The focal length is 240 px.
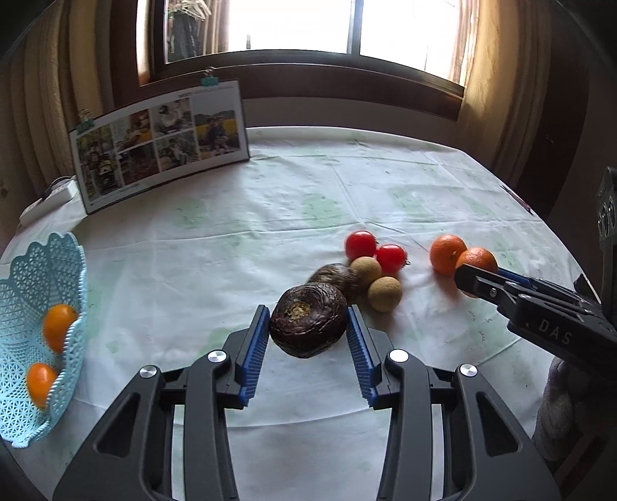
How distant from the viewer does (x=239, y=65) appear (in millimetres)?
532

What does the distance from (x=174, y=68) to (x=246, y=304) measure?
0.87 metres

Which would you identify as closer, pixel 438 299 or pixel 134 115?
pixel 438 299

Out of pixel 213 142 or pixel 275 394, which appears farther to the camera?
pixel 213 142

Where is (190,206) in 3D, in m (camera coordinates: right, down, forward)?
(-0.144, -0.058, 0.267)

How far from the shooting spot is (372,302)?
0.17m

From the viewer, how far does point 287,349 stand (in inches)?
4.28

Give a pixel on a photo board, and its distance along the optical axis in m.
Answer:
(160,145), 0.282 m

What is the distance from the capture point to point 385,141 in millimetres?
466

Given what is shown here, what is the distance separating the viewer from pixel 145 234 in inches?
8.92

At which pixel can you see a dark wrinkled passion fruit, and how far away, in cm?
(309, 325), 10.6 cm

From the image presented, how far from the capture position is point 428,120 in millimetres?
716

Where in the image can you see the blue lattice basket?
(26,292)

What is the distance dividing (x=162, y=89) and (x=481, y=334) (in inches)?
35.86

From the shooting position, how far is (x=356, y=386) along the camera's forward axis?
0.444ft

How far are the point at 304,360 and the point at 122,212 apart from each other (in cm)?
30.8

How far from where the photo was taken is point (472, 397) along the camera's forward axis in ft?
0.16

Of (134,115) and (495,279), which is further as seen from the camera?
(134,115)

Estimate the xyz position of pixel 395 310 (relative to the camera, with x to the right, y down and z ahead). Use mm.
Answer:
(72, 46, 178)

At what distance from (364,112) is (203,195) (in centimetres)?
64.9

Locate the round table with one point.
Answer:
(269, 216)

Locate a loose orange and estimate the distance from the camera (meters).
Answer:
[447,254], 0.194 meters
